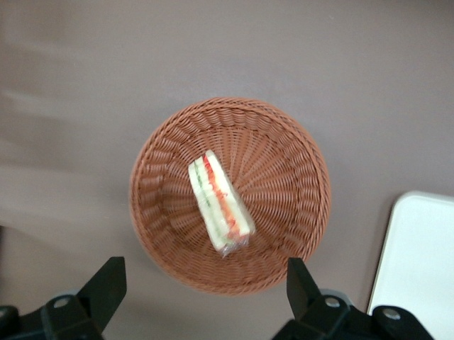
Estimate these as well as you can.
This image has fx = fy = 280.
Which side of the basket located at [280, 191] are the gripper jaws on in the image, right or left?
left
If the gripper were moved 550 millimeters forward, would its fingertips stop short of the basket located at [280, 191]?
nope
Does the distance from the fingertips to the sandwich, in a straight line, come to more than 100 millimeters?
yep
